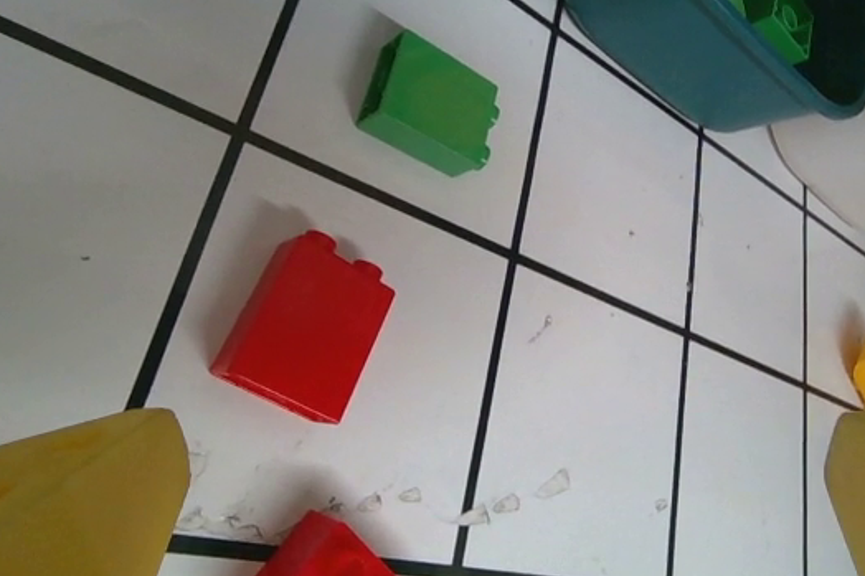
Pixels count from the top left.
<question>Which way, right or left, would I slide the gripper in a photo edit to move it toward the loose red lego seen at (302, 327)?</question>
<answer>Left</answer>
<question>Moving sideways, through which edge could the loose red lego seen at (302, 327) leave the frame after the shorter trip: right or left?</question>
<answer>Left</answer>
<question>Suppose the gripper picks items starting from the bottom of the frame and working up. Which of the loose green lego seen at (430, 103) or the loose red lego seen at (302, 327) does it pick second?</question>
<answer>The loose green lego</answer>
